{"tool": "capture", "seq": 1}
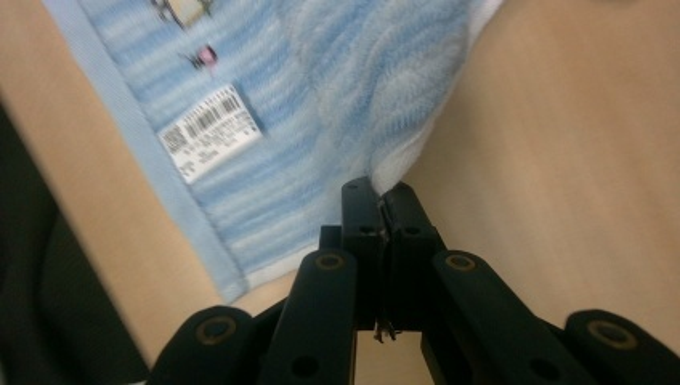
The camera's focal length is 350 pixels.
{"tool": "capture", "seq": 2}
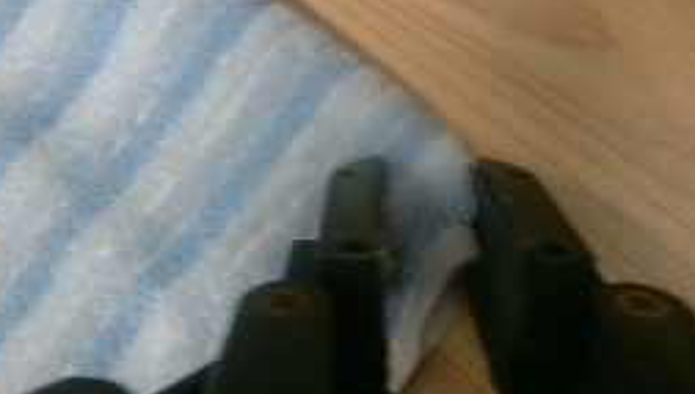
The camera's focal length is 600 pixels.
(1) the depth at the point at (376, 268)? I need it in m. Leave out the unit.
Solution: 0.075
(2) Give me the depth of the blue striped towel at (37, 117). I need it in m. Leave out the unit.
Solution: 0.103
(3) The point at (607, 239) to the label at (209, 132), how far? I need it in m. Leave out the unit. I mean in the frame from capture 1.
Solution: 0.196
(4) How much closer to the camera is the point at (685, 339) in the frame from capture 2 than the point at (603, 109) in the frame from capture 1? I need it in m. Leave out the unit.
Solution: 0.103
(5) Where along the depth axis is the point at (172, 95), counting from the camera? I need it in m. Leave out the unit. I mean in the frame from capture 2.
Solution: 0.101
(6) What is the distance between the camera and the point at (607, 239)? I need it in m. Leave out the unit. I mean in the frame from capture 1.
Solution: 0.168
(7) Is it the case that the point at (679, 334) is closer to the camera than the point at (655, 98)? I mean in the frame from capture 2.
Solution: yep
